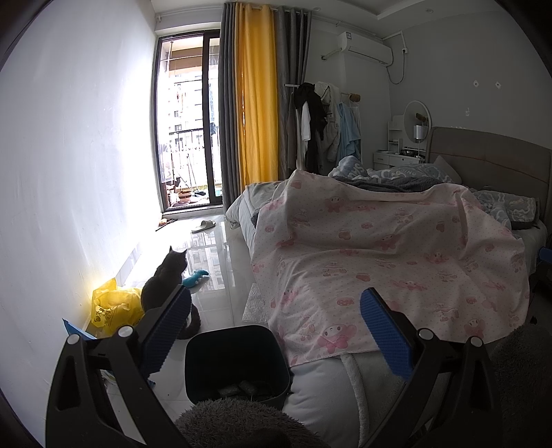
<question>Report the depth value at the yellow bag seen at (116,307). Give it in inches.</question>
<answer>26.6 in</answer>
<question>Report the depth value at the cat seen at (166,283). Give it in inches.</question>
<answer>29.6 in</answer>
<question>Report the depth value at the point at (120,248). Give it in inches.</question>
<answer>44.3 in</answer>
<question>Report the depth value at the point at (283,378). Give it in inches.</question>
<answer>16.1 in</answer>
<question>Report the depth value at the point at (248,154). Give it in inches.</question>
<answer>79.7 in</answer>
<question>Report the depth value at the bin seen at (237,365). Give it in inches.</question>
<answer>20.7 in</answer>
